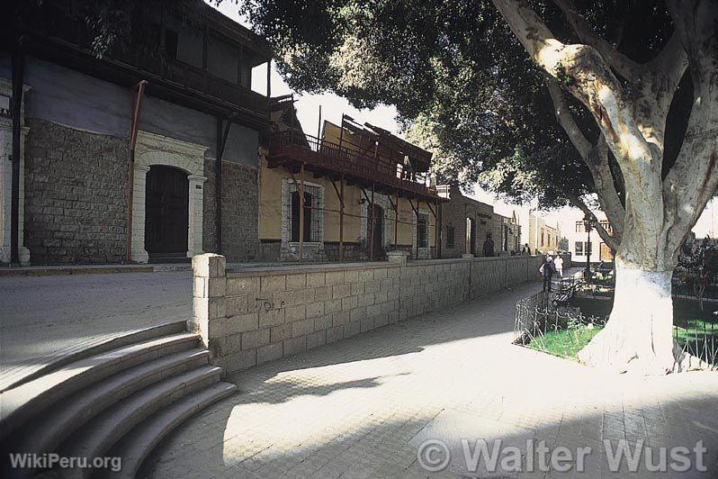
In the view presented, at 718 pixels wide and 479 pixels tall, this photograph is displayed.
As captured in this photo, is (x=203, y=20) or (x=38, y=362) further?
(x=203, y=20)

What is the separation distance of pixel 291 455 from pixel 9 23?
31.5ft

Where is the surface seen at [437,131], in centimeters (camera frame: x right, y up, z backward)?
(328, 452, -1534)

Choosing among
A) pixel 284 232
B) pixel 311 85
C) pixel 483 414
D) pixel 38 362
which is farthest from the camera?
pixel 311 85

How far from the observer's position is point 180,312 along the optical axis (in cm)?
511

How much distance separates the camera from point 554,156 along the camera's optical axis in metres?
9.92

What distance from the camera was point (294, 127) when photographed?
14.5m

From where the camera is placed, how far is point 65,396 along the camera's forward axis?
9.39 feet

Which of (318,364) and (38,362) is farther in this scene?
(318,364)

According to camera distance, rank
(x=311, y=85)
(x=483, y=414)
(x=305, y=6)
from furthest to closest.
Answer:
(x=311, y=85)
(x=305, y=6)
(x=483, y=414)

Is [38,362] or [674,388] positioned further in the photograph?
[674,388]

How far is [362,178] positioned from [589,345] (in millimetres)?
10873

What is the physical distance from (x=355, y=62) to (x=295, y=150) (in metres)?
3.32

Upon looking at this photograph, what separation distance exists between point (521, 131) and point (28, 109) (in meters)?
12.5

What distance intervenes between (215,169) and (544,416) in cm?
1049

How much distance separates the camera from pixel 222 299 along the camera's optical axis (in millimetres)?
4695

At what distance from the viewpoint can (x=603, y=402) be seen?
438 cm

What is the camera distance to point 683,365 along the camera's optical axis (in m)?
5.55

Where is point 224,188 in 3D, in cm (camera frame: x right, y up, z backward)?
(-417, 158, -1141)

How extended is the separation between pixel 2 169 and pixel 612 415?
1090 cm

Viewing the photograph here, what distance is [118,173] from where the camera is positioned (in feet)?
29.6

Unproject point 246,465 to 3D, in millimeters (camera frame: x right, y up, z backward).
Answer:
(-909, -1813, -2961)

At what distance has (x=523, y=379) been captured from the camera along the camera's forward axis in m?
5.07
